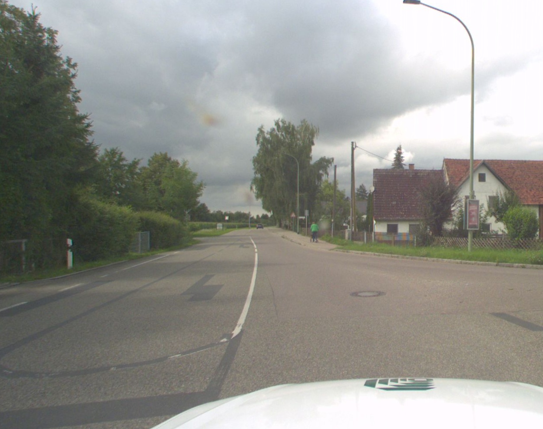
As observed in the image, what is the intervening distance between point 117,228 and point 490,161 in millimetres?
34242

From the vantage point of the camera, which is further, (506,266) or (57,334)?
(506,266)

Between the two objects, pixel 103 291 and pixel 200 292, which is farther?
pixel 103 291

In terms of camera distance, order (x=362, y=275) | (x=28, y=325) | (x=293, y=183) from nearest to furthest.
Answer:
1. (x=28, y=325)
2. (x=362, y=275)
3. (x=293, y=183)

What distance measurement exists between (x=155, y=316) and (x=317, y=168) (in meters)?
69.1

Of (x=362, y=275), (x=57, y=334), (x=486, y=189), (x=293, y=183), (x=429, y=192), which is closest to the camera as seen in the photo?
(x=57, y=334)

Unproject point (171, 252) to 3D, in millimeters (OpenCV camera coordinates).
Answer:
(-5428, 2264, 28008)

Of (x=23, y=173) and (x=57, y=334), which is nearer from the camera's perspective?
(x=57, y=334)

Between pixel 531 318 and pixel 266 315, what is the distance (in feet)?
14.2

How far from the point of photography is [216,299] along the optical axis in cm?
939

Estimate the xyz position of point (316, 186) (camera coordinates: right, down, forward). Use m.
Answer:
(8.11, -4.64, 72.78)

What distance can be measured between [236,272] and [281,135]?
195 ft

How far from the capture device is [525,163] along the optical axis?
3837 cm

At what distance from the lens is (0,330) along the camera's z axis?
804 centimetres

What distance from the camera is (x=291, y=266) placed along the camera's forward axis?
1552 cm

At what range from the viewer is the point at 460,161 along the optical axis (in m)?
40.1

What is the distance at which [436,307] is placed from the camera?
274 inches

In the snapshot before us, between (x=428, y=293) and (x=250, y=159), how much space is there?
6389 centimetres

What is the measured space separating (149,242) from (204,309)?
22.6 metres

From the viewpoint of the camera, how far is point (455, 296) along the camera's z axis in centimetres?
778

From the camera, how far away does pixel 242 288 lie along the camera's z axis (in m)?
10.7

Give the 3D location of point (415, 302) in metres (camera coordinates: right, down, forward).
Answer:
(2.72, 1.64, 7.52)

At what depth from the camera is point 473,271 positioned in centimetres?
1156
